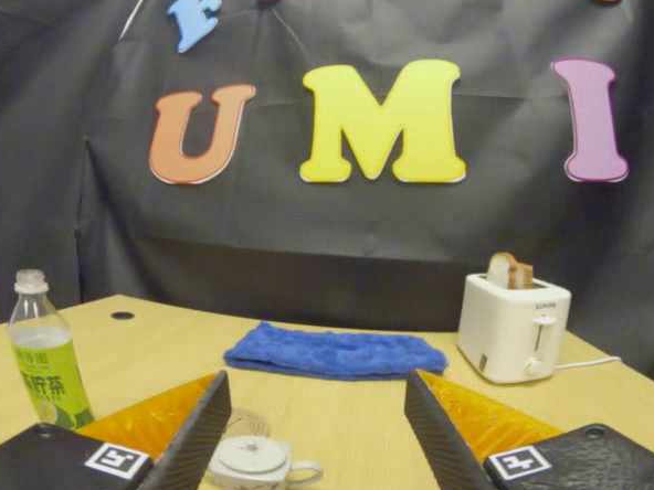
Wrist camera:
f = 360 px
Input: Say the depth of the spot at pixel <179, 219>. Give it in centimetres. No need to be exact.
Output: 83 cm.
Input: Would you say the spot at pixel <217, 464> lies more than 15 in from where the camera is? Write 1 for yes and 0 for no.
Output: 0
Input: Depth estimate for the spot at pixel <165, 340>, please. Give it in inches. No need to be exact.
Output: 24 in.
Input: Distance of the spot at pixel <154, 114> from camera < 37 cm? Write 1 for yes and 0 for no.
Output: 0
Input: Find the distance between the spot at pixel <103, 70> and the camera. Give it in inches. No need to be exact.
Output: 35 in.
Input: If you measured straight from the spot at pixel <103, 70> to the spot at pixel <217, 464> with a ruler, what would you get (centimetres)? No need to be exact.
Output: 129 cm.
